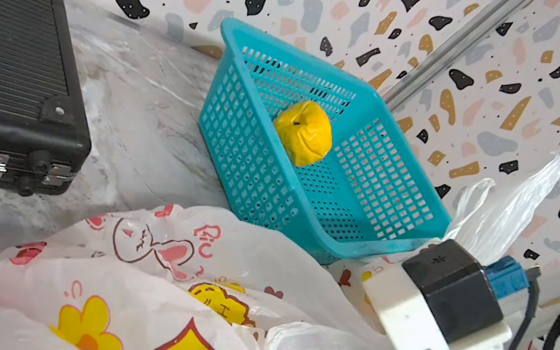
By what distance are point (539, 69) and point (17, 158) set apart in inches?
31.54

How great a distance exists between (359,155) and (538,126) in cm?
30.8

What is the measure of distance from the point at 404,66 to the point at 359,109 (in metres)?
0.242

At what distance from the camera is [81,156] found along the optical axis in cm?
27.7

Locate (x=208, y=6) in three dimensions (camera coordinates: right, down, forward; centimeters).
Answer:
(-10.0, -20.1, 57.7)

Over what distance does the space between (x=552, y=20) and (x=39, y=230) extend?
826 mm

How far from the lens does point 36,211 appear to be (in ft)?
0.923

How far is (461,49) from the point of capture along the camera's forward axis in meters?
0.851

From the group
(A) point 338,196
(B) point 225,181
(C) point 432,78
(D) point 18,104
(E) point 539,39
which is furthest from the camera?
(C) point 432,78

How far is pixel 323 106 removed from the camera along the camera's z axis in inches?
25.11

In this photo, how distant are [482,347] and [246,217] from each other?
272 millimetres

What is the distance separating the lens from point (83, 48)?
0.414 meters

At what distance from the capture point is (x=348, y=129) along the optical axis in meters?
0.691

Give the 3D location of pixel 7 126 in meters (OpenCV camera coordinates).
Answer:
(-0.166, -0.028, 0.237)

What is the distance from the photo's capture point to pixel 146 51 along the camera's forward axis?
489 mm

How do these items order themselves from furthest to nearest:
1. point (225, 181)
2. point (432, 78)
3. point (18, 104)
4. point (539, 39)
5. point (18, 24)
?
point (432, 78)
point (539, 39)
point (225, 181)
point (18, 24)
point (18, 104)

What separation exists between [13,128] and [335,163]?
1.690 feet

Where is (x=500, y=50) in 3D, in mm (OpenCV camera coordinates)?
(364, -187, 830)

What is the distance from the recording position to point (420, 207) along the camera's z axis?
627mm

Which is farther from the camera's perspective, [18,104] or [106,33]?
[106,33]

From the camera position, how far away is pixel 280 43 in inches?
19.95

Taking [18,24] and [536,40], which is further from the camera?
[536,40]

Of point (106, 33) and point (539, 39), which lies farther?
point (539, 39)
